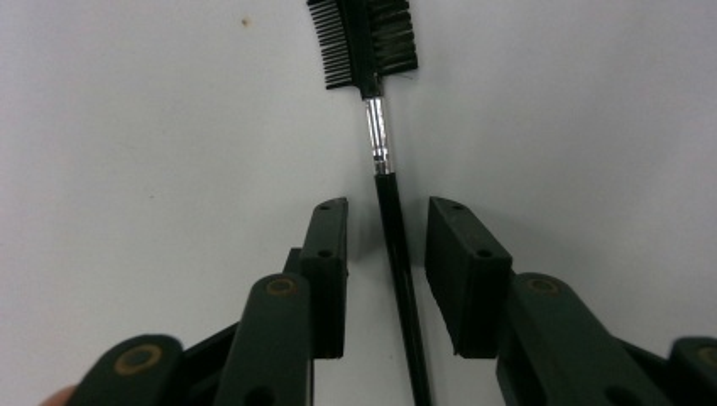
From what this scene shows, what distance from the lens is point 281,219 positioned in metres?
0.111

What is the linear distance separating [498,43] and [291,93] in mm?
55

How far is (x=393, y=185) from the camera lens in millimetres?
105

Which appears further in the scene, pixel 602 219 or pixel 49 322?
pixel 49 322

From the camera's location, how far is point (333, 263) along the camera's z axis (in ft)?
0.229

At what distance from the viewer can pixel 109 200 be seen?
4.56 inches

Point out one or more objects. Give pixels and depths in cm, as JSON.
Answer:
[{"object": "brow brush", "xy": [384, 159], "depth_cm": 10.3}]

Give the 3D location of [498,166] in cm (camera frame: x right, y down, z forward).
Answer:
(3.8, -1.0, 10.0)

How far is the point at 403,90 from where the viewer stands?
98 millimetres

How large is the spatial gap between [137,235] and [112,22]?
0.063 meters

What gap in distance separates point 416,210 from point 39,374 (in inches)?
6.10

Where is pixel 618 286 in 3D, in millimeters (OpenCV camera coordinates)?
(75, 24, 105)

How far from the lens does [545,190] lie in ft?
0.330

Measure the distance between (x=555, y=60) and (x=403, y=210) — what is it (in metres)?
0.055

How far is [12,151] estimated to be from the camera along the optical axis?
0.379 feet

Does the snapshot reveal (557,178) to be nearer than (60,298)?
Yes

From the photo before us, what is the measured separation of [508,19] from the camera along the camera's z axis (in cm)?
9.0
